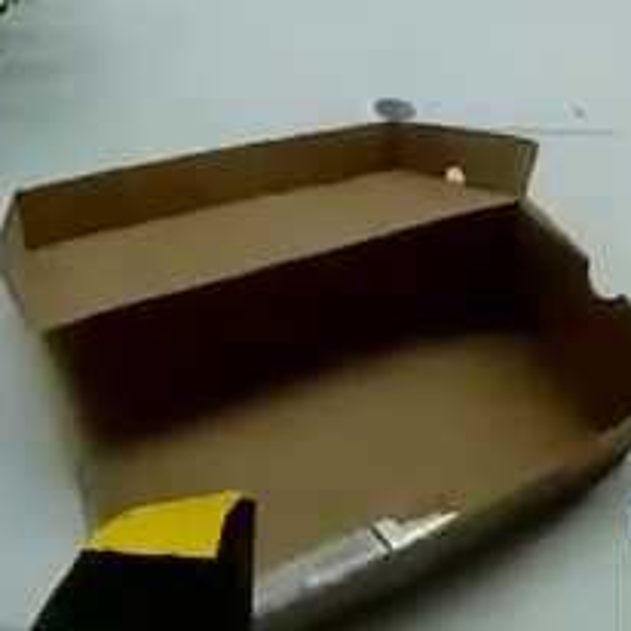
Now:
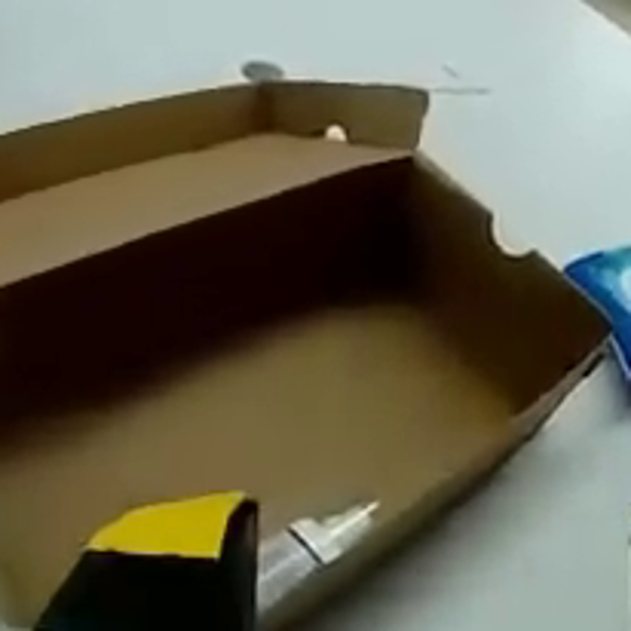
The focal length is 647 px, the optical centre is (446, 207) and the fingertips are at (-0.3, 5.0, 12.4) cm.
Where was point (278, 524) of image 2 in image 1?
[358, 522]
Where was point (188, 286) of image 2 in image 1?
[313, 309]
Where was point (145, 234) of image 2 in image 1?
[280, 261]
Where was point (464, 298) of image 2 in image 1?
[563, 335]
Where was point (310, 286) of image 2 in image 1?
[431, 315]
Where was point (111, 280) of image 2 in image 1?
[248, 299]
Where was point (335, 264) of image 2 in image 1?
[452, 297]
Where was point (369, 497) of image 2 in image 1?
[449, 504]
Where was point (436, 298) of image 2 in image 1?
[540, 333]
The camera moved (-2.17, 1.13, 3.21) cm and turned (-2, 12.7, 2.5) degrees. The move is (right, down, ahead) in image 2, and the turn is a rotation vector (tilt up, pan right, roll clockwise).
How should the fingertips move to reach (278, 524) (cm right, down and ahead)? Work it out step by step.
In image 1: (358, 522)
Lens distortion: too large to triangulate
Estimated depth ≈ 25.9 cm
Right of the camera ≈ -7.5 cm
Down from the camera ≈ 14.2 cm
Offset = (right, down, depth) - fingertips = (-7.5, 14.2, 25.9) - (-0.3, 5.0, 12.4) = (-7.2, 9.2, 13.5) cm
Between the fingers? no
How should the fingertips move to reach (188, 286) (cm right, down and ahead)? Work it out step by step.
In image 1: (313, 309)
Lens distortion: too large to triangulate
Estimated depth ≈ 29.3 cm
Right of the camera ≈ -12.4 cm
Down from the camera ≈ 3.8 cm
Offset = (right, down, depth) - fingertips = (-12.4, 3.8, 29.3) - (-0.3, 5.0, 12.4) = (-12.1, -1.2, 16.9) cm
Between the fingers? no
